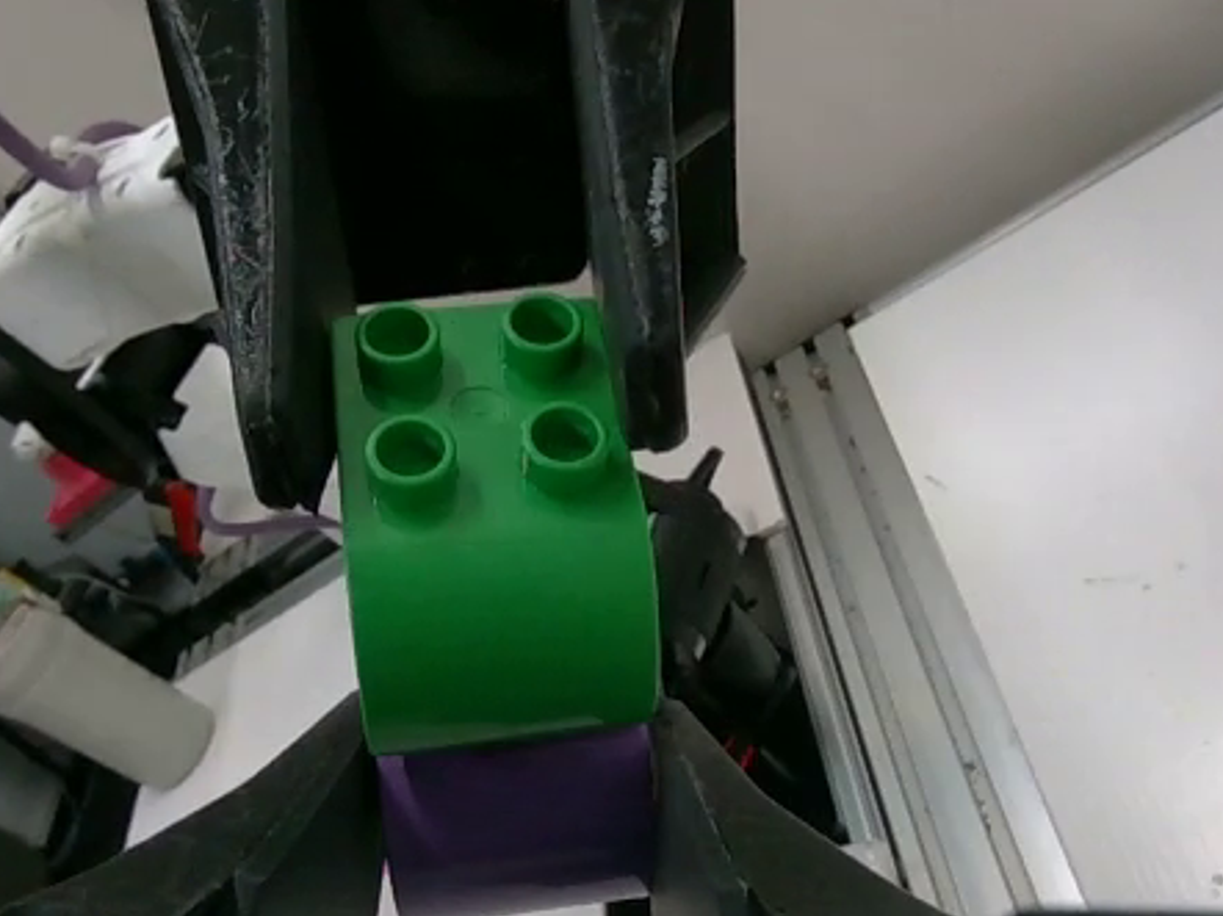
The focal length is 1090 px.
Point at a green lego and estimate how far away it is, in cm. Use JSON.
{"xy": [502, 590], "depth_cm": 10.9}
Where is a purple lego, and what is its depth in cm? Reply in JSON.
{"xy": [527, 826], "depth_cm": 12.9}
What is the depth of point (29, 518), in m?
2.643
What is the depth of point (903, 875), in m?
0.468
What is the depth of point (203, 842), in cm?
9.2
